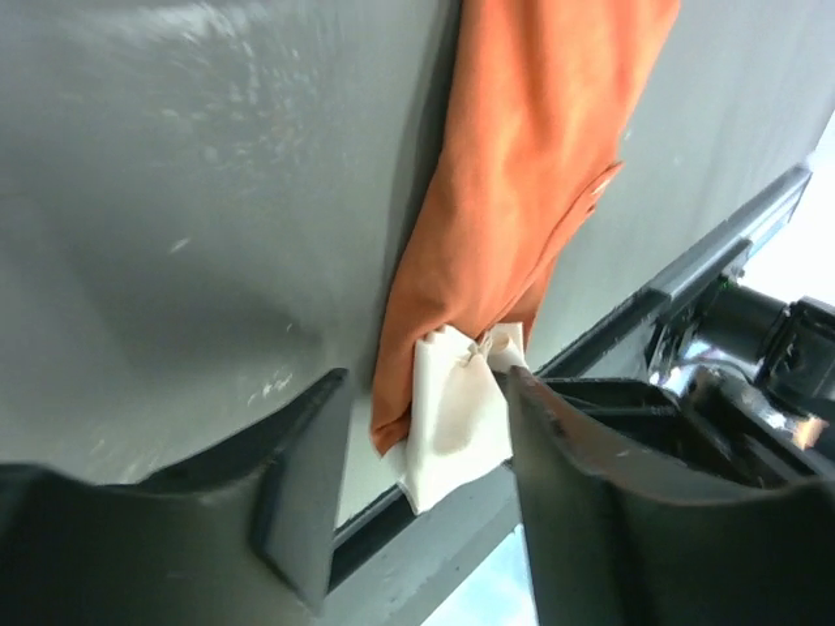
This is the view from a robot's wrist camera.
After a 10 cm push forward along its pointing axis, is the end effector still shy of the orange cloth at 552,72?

no

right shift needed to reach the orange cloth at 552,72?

yes

